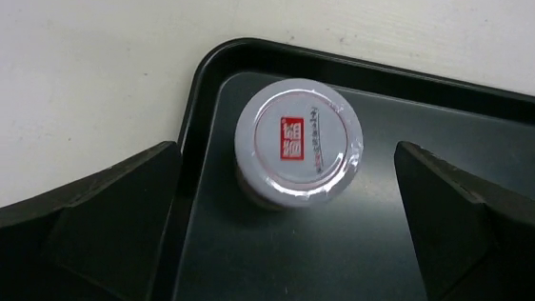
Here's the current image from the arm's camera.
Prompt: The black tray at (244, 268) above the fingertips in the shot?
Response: no

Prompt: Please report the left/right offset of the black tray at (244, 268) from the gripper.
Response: 3.0 centimetres left

